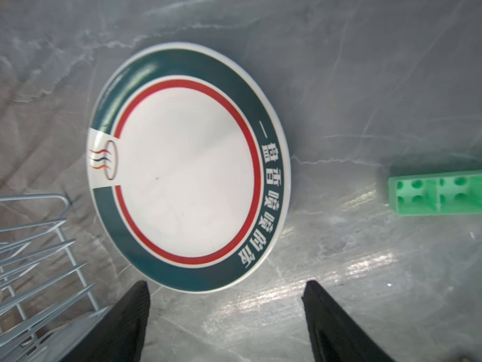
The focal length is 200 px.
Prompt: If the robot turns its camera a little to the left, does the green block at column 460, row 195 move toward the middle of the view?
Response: no

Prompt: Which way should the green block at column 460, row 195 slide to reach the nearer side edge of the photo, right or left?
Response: right

